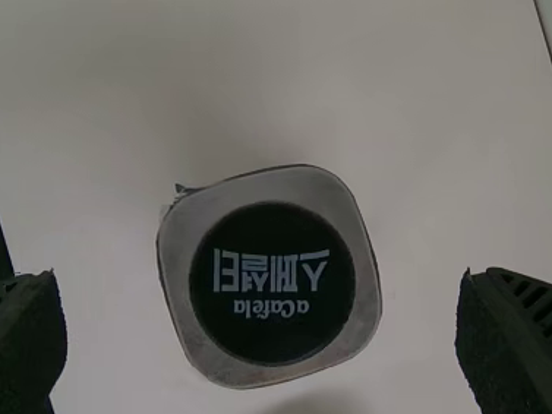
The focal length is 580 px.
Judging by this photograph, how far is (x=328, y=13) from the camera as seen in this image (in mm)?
307

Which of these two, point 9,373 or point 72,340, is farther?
point 72,340

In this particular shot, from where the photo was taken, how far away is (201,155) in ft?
0.982

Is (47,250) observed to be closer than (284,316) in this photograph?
No

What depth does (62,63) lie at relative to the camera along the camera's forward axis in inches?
11.90

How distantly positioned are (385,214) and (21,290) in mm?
219

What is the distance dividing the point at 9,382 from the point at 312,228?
2.75 inches

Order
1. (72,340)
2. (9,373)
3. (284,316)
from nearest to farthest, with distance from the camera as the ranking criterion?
(9,373), (284,316), (72,340)

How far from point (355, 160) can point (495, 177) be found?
0.075 meters

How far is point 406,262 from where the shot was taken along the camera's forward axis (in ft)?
0.971

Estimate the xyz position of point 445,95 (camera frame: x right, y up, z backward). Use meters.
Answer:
(0.090, 0.058, -0.304)

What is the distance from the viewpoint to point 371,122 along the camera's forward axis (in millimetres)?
302

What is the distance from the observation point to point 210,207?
6.56 inches

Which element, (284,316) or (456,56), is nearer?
(284,316)

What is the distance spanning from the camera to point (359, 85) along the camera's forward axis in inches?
11.95

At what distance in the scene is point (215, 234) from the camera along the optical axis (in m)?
0.133

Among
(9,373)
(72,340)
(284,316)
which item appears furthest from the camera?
(72,340)

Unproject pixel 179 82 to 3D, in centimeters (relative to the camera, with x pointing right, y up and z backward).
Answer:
(-4.9, 6.3, -30.2)

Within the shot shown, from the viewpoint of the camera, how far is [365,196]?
29.9 cm

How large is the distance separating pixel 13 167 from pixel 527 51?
0.274 meters

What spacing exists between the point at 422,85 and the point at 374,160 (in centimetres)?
4.7

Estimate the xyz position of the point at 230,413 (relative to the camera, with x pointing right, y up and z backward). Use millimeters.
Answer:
(-23, -105, -288)

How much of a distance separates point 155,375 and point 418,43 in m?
0.219
